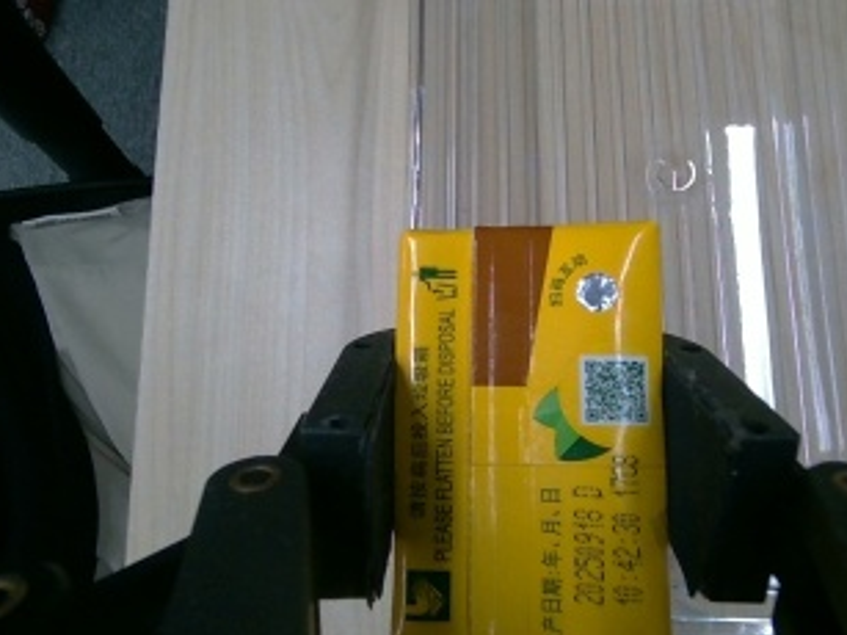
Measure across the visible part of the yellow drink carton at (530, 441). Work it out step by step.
Physical span: about 3.2 cm
Endpoints: (398, 441), (663, 441)
Apparent span = 663 - 398 = 265 px
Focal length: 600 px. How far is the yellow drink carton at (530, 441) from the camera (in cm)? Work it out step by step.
Depth = focal length * physical span / apparent span = 600 * 3.2 / 265 = 7.2 cm
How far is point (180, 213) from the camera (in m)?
0.221
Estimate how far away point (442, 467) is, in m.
0.073
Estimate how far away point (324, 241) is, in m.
0.215
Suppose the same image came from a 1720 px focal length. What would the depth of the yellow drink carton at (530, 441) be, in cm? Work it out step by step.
Depth = focal length * physical span / apparent span = 1720 * 3.2 / 265 = 20.8 cm
